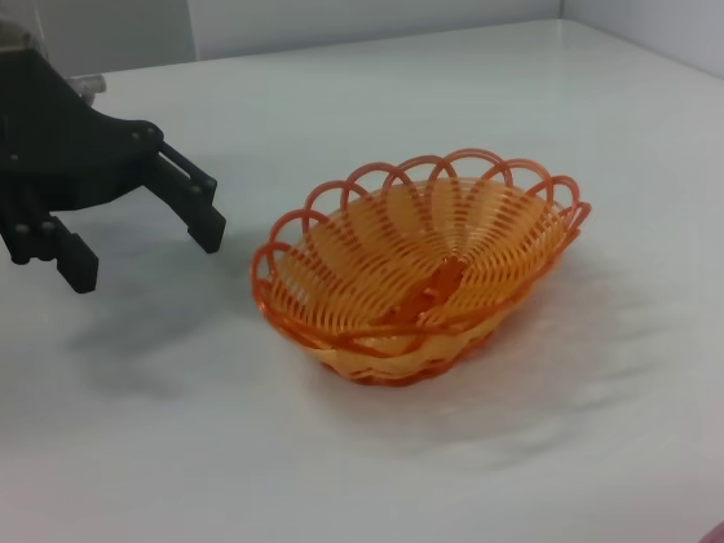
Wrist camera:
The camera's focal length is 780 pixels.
The surface at (683, 9) appears at a camera distance of 65.8cm.
Straight-line distance, the surface at (683, 9) to the surface at (128, 104): 46.0cm.
For the surface at (380, 244) versus the surface at (622, 96), the deeper object is the surface at (622, 96).
The range from the camera to the surface at (259, 427) is 27.8cm.
The surface at (362, 84) is at a depth of 65.1cm.
The depth at the surface at (460, 98) is 59.9cm.
Seen from the camera, the surface at (128, 104) lies at a depth of 63.4cm.
Measured point to point, the surface at (259, 427) and the surface at (362, 84) are 43.0cm apart.
